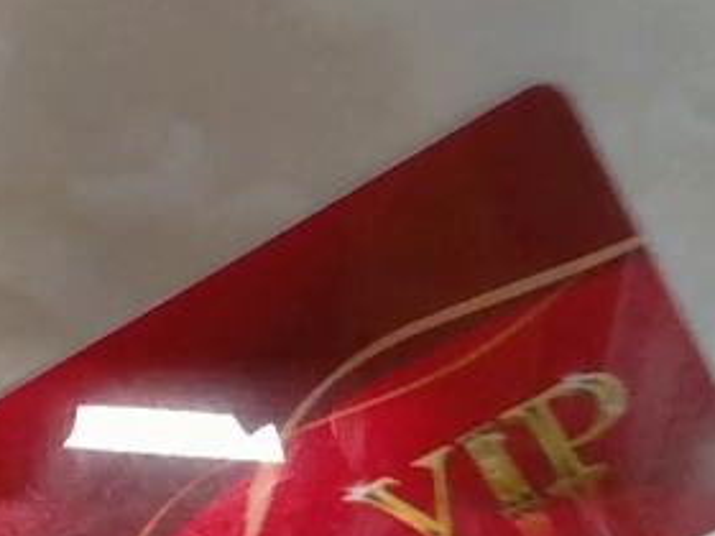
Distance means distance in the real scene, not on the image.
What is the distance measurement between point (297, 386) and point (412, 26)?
37 millimetres

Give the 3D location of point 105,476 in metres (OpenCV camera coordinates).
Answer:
(-0.026, 0.022, 0.102)

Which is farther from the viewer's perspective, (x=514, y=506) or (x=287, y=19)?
(x=514, y=506)

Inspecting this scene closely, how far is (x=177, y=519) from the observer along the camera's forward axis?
0.11 m

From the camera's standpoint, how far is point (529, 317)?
102 millimetres

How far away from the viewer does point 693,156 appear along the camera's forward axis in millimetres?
97

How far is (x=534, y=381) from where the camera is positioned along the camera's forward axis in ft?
0.34

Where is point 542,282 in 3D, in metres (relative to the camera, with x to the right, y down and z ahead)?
(0.017, 0.001, 0.100)

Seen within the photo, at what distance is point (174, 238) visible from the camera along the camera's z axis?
0.09 metres

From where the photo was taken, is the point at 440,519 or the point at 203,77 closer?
the point at 203,77

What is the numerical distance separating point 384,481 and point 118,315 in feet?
0.11

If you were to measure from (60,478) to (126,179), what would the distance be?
3.4 centimetres

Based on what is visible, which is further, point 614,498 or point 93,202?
point 614,498

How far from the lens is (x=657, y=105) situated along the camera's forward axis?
95 mm

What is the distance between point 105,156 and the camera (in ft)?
0.29

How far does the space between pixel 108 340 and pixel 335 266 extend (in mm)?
23

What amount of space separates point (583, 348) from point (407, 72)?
33 mm

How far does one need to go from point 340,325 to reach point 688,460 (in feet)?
0.13

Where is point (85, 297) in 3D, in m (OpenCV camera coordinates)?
(-0.026, 0.003, 0.094)

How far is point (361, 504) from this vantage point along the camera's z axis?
108mm

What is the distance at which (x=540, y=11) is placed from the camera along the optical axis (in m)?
0.09
